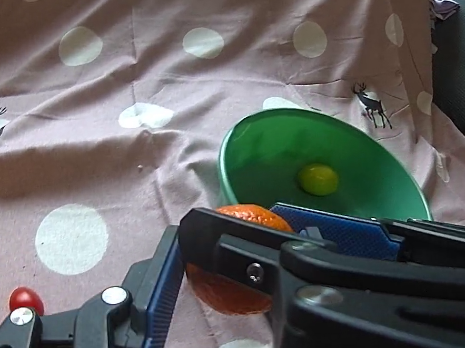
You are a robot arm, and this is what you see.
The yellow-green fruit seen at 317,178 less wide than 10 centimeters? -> yes
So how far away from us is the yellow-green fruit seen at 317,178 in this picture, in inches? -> about 13.3 inches
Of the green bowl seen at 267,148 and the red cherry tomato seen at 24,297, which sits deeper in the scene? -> the green bowl
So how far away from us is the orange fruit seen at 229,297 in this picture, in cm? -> about 9.7 centimeters
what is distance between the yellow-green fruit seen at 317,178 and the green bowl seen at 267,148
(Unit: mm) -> about 62 millimeters
